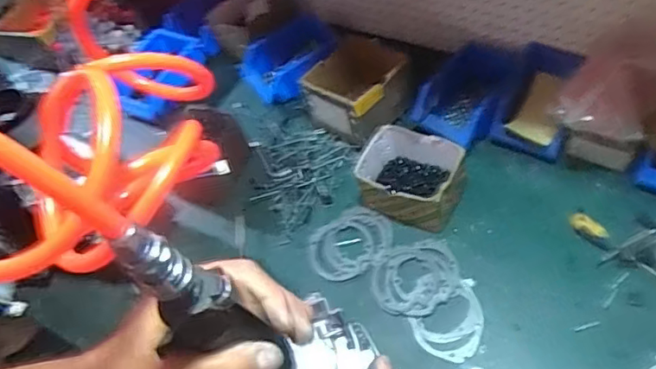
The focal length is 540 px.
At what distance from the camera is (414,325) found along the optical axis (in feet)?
2.502

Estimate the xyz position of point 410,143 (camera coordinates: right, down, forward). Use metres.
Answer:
(0.137, -0.066, 0.861)

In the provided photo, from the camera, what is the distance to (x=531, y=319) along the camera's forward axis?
0.730 metres

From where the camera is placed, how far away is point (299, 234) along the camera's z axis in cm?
89.4

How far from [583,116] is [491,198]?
20.9cm

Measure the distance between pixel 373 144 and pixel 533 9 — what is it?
0.350 metres

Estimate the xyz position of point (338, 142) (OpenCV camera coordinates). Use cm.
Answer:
(2.3, -7.6, 96.6)

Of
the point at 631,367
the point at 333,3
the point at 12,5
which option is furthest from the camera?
the point at 12,5

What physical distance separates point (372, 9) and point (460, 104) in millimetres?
304

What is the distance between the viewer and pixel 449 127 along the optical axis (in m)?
0.914

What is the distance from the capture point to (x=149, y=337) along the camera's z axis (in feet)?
1.122

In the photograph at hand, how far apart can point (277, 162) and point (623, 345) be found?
0.627m

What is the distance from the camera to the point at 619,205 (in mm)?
777

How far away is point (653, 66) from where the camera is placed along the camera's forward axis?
63.8cm

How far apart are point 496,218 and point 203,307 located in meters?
0.619

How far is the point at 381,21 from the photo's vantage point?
1085 mm

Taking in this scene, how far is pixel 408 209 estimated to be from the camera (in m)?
0.805

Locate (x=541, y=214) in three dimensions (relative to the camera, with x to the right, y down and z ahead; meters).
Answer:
(0.339, 0.048, 0.814)

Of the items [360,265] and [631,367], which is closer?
[631,367]

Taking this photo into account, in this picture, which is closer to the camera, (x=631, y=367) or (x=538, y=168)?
(x=631, y=367)

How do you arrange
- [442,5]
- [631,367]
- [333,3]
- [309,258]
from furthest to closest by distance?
[333,3], [442,5], [309,258], [631,367]

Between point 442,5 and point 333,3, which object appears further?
point 333,3

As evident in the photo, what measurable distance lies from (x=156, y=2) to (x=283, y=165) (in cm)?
47.0
